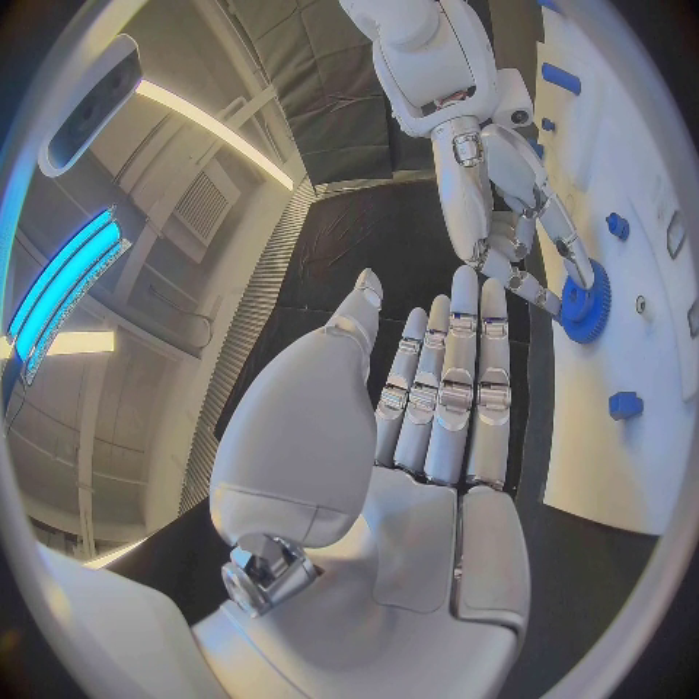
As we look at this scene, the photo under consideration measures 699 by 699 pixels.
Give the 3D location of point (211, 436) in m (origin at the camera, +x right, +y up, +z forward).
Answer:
(-0.994, -0.478, 1.151)

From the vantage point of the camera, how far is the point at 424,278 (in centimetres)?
78.4

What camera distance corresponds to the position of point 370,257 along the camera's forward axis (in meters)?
0.942

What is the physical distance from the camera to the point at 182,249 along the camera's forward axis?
4.618 ft

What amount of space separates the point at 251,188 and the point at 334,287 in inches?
73.45

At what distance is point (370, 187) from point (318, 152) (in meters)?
0.391

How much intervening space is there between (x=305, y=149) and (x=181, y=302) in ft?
5.168

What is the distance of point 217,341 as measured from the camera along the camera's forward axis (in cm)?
146.5

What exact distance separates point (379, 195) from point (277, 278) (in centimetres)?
82.5

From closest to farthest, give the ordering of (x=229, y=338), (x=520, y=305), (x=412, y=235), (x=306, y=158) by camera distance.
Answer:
(x=520, y=305)
(x=412, y=235)
(x=306, y=158)
(x=229, y=338)

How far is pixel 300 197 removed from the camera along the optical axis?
1573 mm

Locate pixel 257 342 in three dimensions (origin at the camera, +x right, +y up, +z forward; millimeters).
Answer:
(-587, 45, 1140)

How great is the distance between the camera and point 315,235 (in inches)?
47.51

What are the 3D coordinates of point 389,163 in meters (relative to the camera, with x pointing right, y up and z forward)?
(0.223, 0.899, 0.968)

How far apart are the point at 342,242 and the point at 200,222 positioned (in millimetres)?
1617

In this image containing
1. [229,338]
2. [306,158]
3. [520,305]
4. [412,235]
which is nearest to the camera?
[520,305]

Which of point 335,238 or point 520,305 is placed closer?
point 520,305

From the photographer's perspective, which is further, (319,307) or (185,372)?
(185,372)

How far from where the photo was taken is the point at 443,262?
764 millimetres

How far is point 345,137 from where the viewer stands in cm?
90.9

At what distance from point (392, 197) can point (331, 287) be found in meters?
0.571

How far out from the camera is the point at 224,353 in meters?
1.390

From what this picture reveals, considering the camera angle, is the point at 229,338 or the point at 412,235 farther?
the point at 229,338
